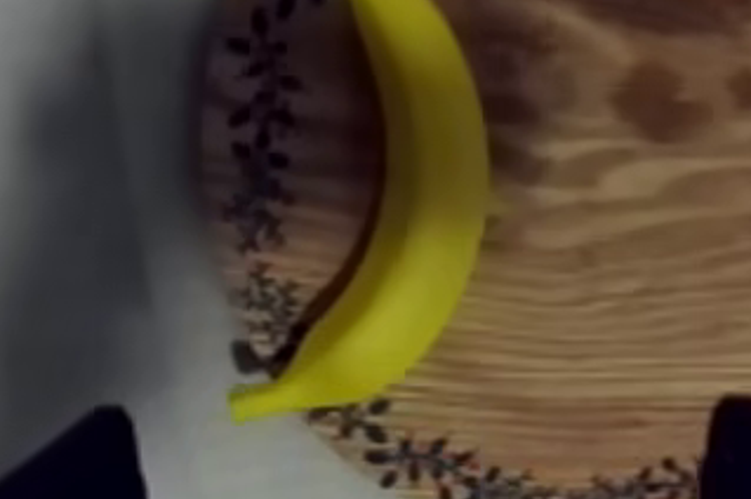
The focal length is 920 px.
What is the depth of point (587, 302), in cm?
32.1
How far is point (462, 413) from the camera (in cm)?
31.4
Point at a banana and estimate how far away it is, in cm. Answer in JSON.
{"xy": [375, 330], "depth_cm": 26.8}
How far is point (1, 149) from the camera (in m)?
0.27
